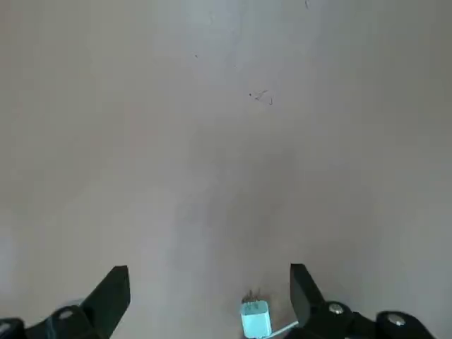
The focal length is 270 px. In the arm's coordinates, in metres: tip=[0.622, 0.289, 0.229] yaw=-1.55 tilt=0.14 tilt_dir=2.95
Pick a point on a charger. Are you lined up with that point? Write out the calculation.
Charger: pixel (254, 319)
Where the gripper would land: (226, 169)
Error right in the picture ≈ 0.041 m
Error up in the picture ≈ -0.224 m
Picture right, in the arm's axes = (cos(yaw), sin(yaw)) = (cos(-1.55), sin(-1.55)) = (0.021, -1.000)
Picture up, in the arm's axes = (-sin(yaw), cos(yaw)) = (1.000, 0.021)
Move = error right · picture right + error up · picture up = 0.041 · (0.021, -1.000) + (-0.224) · (1.000, 0.021) = (-0.223, -0.046) m
Target = tip + move = (0.622, 0.289) + (-0.223, -0.046) = (0.399, 0.243) m
Distance to move = √((-0.223)² + (-0.046)²) = 0.228 m
Lined up (within 0.02 m)? 0.228 ≥ 0.02, so no
